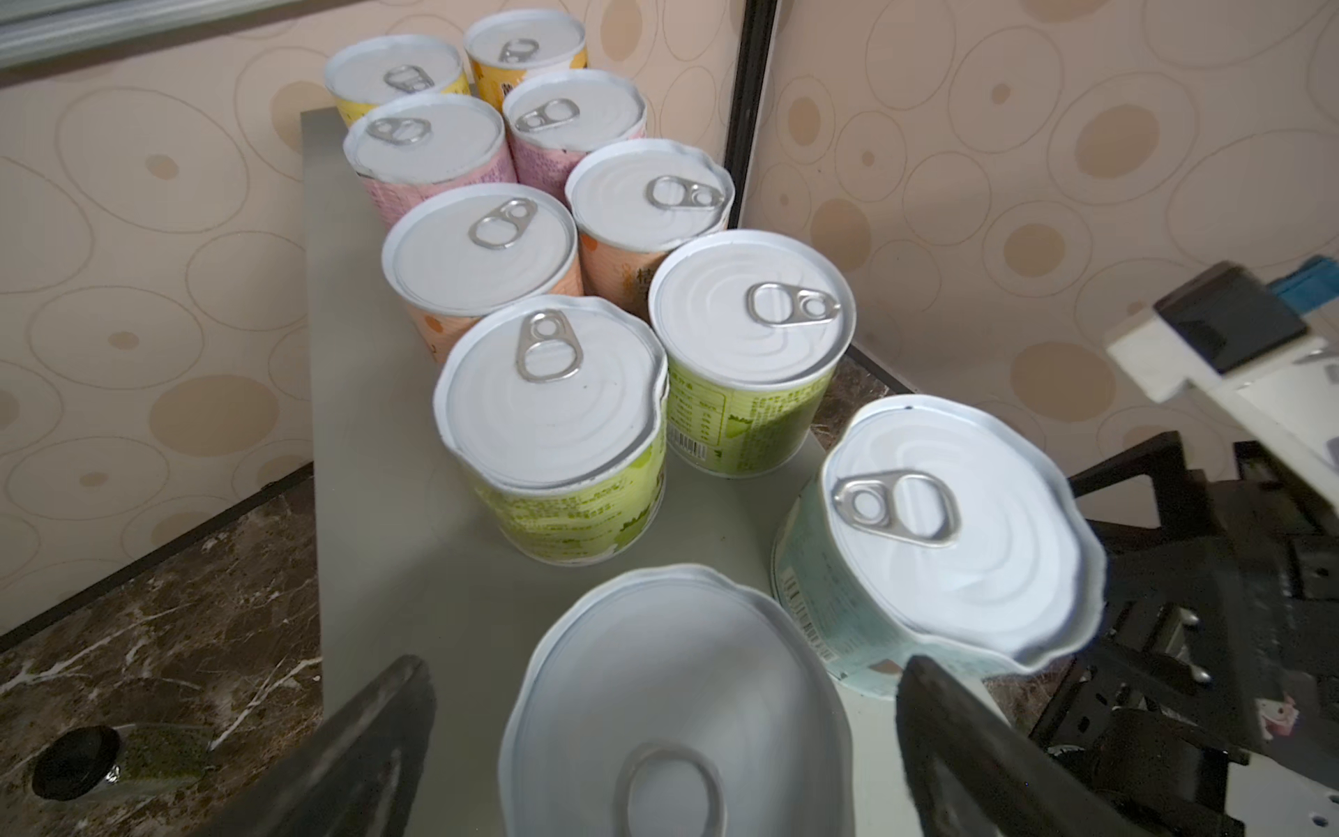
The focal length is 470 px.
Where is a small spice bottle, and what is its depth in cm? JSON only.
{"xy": [137, 759], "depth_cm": 36.8}
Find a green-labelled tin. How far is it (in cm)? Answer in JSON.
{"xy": [750, 298], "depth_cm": 17.4}
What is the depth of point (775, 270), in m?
0.183
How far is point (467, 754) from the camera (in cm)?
15.0
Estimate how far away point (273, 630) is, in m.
0.491
